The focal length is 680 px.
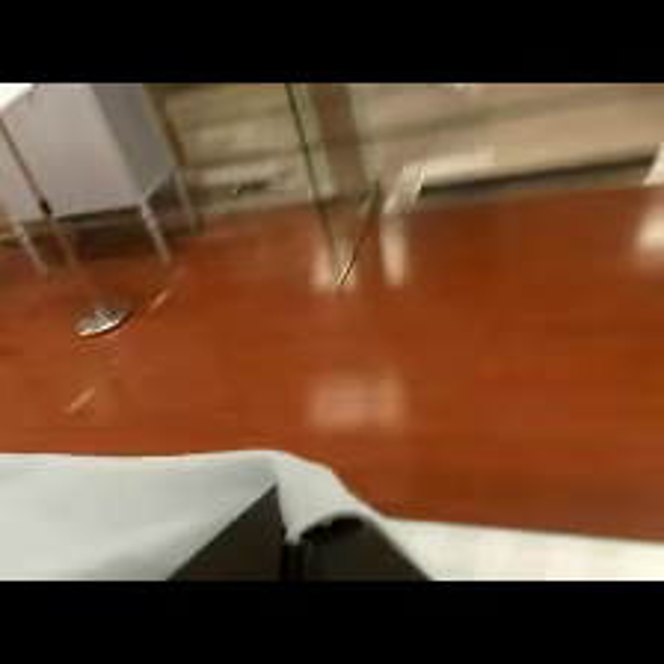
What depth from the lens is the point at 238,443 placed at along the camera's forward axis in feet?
6.622

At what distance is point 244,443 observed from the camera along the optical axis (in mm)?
2011
